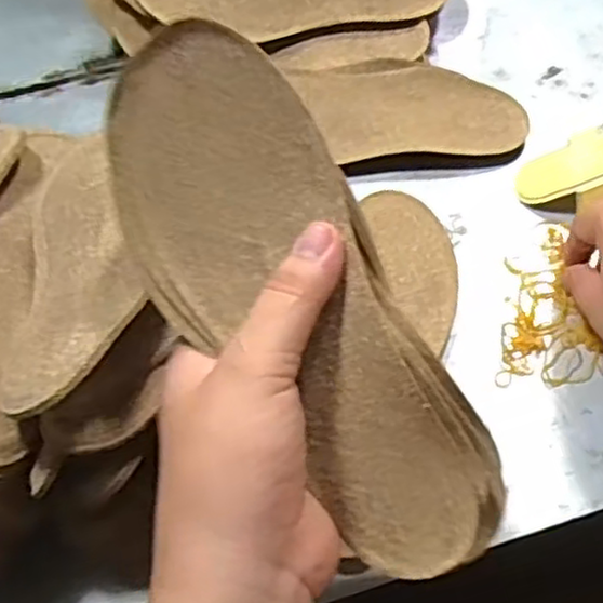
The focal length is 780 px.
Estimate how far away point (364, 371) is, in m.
0.316
